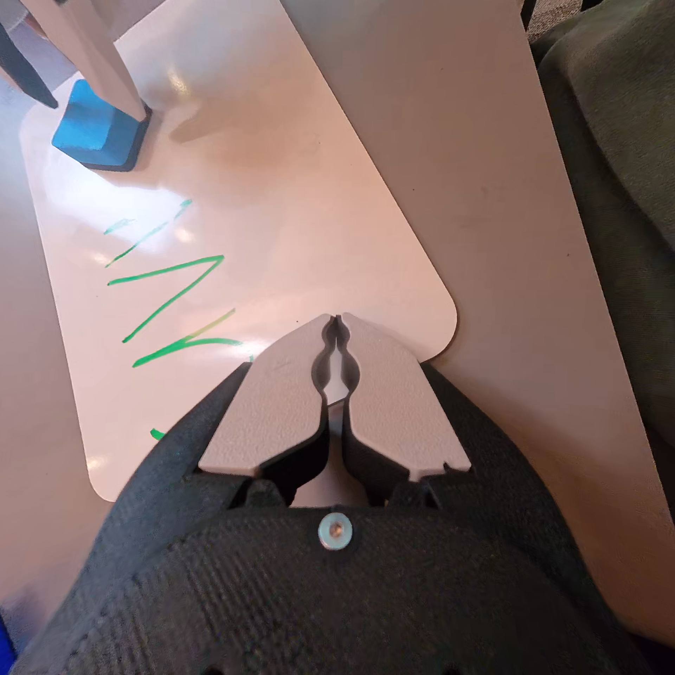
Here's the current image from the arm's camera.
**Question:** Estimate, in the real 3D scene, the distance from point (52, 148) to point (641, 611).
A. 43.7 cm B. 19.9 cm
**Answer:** A

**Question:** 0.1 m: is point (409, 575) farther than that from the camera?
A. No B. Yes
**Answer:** A

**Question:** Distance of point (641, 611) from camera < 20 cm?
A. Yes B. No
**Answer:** A

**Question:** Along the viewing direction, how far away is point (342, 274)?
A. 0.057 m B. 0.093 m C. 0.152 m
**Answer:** C

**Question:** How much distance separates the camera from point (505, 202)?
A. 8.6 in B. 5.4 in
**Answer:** B

